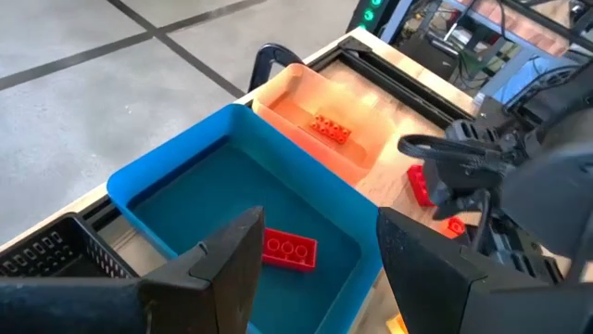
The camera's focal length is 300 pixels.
Is the black basket at (42, 252) closer to the camera than the orange block at (330, 130)? Answer closer if so, farther if not.
Answer:
closer
Horizontally in the photo, is the path from the black basket at (42, 252) to the orange block at (330, 130) to the right or to the left?
Answer:
right
Going by the picture alone, is the orange block at (330, 130) up or down from the black basket at (42, 252)? One word.
Answer:
up
